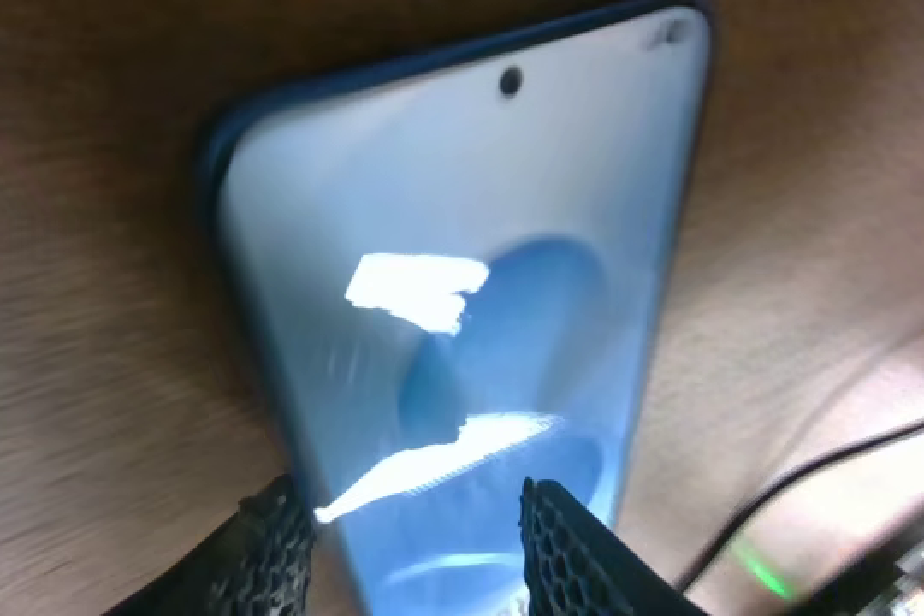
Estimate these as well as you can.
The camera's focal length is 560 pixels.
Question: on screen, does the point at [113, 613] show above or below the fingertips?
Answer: below

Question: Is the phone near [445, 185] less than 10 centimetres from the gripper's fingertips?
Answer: yep

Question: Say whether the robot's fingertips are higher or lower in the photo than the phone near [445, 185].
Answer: lower

